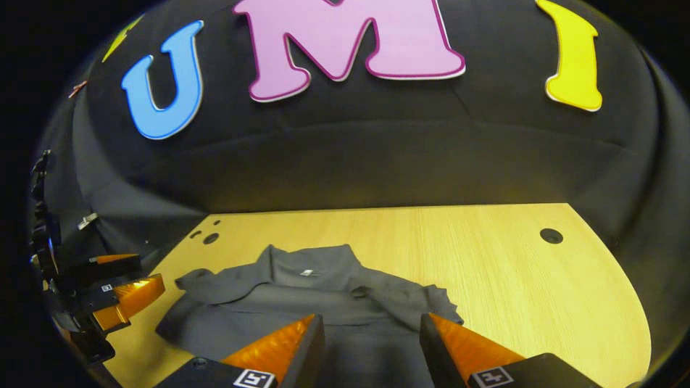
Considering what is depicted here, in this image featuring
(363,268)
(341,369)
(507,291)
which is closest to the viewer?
(341,369)

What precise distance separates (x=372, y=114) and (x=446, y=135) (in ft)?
0.436

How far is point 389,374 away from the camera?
7.05 inches

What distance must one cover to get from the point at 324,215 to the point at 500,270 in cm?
41.4

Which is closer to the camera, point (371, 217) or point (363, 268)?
point (363, 268)

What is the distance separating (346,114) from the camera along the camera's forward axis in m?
0.373

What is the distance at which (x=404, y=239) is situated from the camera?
1.423ft

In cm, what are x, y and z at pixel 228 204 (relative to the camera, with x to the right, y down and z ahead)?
(-33.4, 2.4, 60.7)

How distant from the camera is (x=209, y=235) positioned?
1.945 ft

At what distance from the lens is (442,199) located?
48.0cm

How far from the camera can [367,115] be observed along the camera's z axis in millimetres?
369

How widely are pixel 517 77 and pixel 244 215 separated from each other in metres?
0.759

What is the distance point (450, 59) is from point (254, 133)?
14.75 inches

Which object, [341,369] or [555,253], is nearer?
[341,369]

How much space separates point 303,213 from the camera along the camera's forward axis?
0.591 meters

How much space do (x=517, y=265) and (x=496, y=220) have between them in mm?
149

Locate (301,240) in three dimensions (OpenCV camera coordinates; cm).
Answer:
(-9.8, 11.4, 49.7)

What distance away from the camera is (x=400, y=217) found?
50.3 centimetres

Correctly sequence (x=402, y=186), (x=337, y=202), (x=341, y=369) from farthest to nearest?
(x=337, y=202), (x=402, y=186), (x=341, y=369)

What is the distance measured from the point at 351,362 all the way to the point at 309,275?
7.91 inches

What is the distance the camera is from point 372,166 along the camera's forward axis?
44.6cm

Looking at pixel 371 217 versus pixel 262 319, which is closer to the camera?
pixel 262 319

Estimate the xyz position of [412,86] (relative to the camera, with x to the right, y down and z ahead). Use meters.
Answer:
(0.099, -0.194, 0.319)
